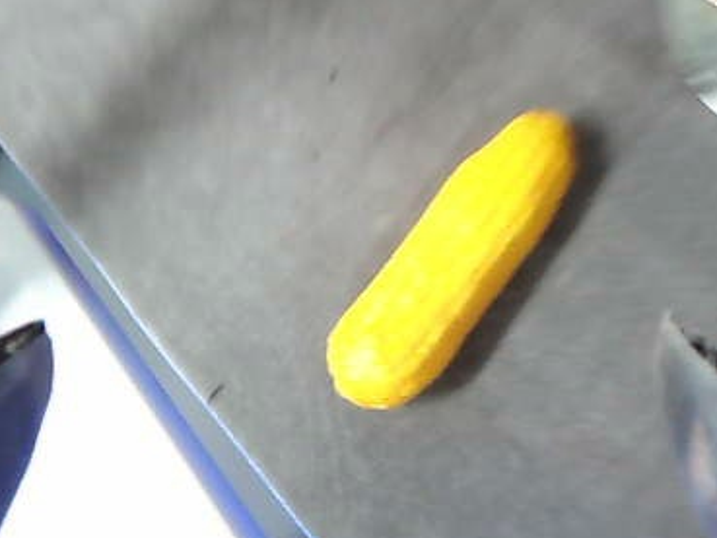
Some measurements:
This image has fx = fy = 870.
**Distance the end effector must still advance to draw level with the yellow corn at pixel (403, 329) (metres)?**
About 0.165 m.

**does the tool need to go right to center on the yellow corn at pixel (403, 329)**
Yes.

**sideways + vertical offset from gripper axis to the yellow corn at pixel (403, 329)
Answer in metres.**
0.011 m right / 0.098 m down.

